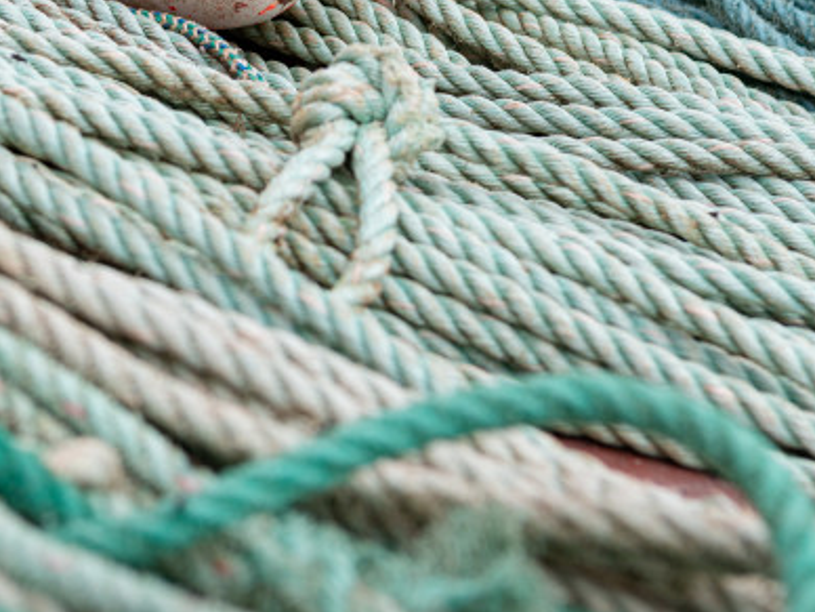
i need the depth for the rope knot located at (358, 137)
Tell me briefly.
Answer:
The distance from the camera to the rope knot located at (358, 137) is 72.7 cm.
